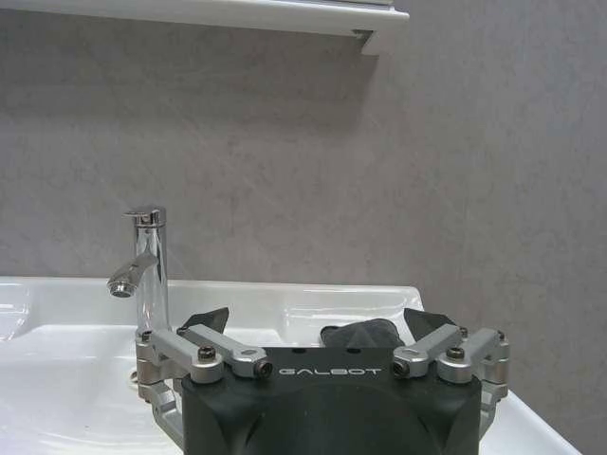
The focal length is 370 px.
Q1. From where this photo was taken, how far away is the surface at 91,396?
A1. Somewhere near 18.5 inches.

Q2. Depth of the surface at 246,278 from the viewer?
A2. Looks like 23.6 inches.

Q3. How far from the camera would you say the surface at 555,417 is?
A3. It's about 26.7 inches away.

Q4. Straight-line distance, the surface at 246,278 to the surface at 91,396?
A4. Straight line: 10.3 inches.

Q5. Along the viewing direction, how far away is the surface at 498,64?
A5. The depth is 22.9 inches.

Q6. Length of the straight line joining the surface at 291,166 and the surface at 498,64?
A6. Approximately 14.5 inches.

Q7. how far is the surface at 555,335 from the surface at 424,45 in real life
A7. About 21.8 inches.

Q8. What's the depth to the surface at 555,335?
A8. Depth: 25.8 inches.

